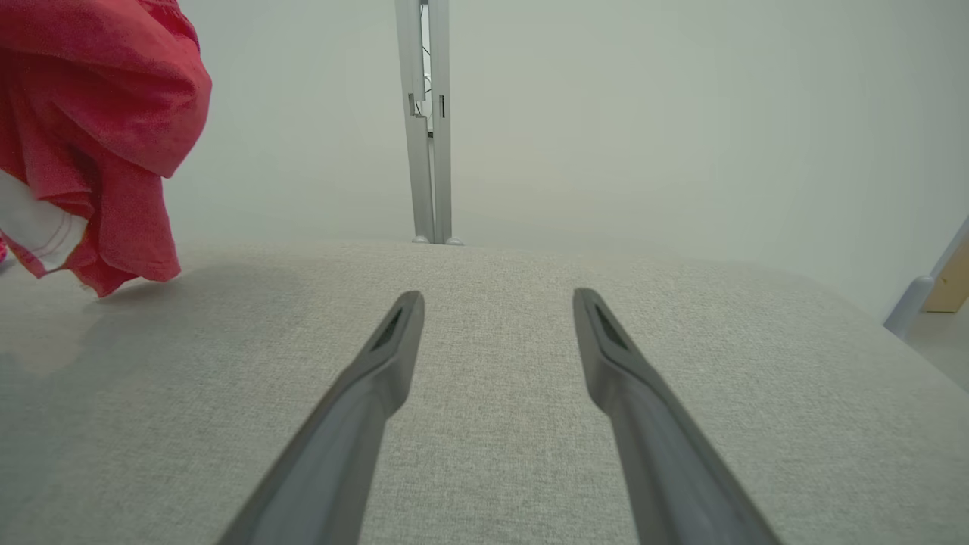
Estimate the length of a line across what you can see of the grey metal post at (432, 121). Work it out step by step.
Actual size ≈ 8.1 cm
Edges: (404, 123), (450, 121)
Apparent size = sqrt((450 - 404)^2 + (123 - 121)^2) = 46 px
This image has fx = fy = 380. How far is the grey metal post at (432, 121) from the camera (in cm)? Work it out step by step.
Depth = focal length * actual size / apparent size = 380 * 8.1 / 46 = 66.9 cm
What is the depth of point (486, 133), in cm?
64.4
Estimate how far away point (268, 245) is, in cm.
42.2
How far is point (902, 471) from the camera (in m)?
0.204
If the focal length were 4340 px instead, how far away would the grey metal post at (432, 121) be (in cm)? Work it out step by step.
Depth = focal length * actual size / apparent size = 4340 * 8.1 / 46 = 764.2 cm
